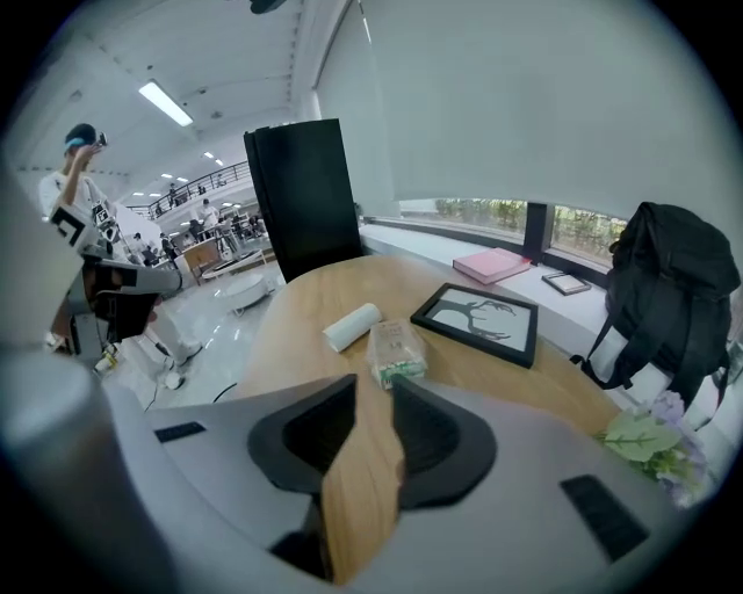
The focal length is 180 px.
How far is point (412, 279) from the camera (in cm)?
46.7
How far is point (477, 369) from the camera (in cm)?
20.8
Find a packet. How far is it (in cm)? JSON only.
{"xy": [395, 352], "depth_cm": 22.3}
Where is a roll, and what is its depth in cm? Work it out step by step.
Position in the image: (351, 326)
Endpoints: (328, 343), (379, 310)
Apparent size = sqrt((379 - 328)**2 + (343 - 310)**2) = 61 px
True size ~ 10.7 cm
Distance = focal length * true size / apparent size = 180 * 10.7 / 61 = 31.6 cm
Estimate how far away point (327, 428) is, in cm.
7.3
